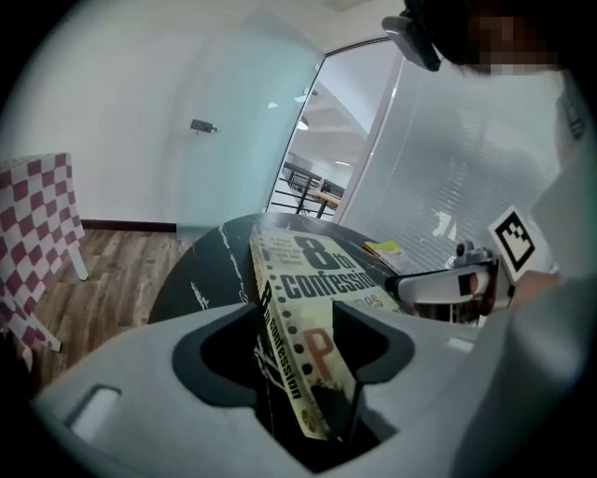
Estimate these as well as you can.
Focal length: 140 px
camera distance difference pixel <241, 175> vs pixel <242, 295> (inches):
41.0
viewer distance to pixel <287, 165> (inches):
68.4
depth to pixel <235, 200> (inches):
50.7
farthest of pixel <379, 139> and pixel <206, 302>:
pixel <379, 139>
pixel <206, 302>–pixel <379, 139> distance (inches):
39.0
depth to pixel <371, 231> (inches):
28.3
